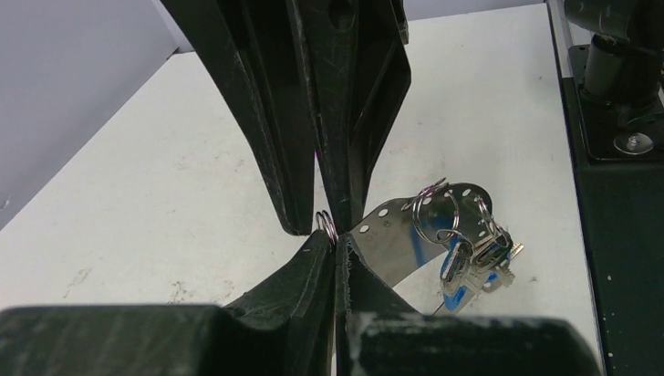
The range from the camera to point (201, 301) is 370 mm.
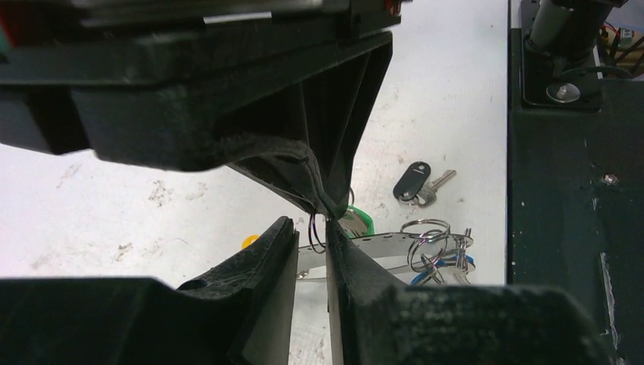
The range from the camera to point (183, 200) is 354 mm.
